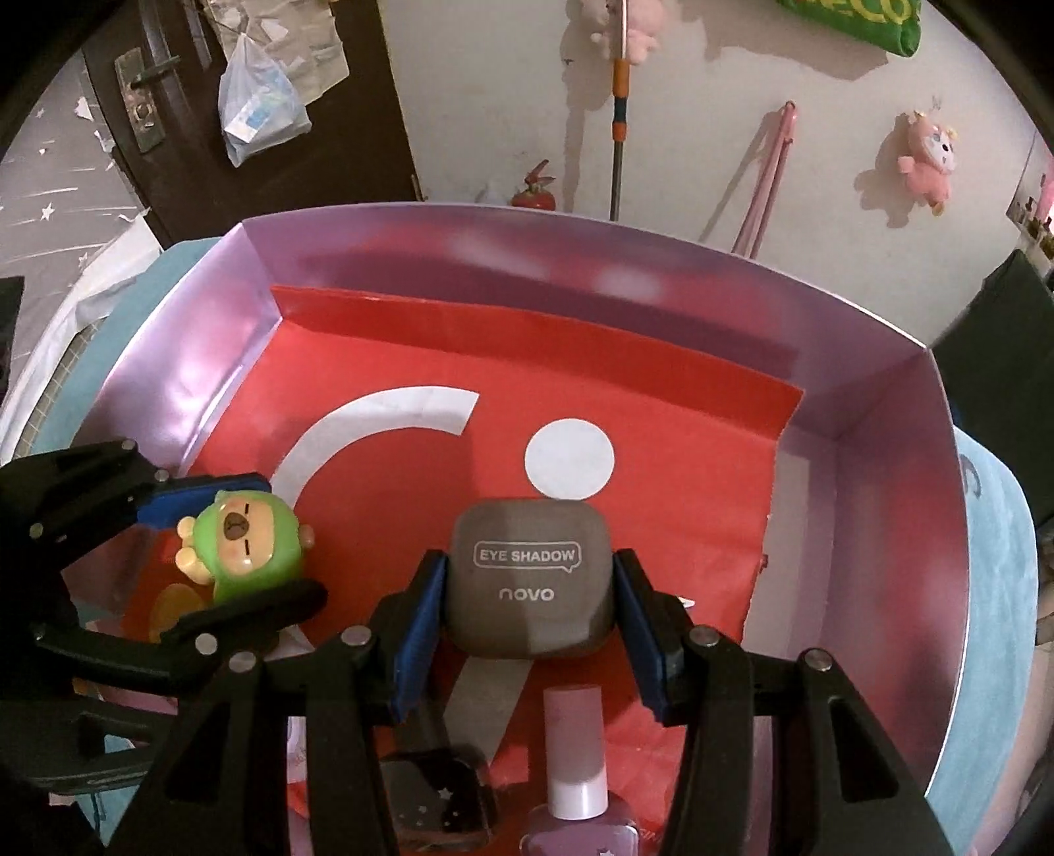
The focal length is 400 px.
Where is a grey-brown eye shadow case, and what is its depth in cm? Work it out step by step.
Pixel: (527, 580)
Opposite edges: (446, 579), (612, 579)
Size in the image = 612 - 446 = 166 px
Real size ≈ 4.6 cm
Distance from the camera = focal length * real size / size in the image = 400 * 4.6 / 166 = 11.1 cm
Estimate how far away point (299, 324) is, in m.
0.187
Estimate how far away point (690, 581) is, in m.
0.121
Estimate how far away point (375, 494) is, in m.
0.146
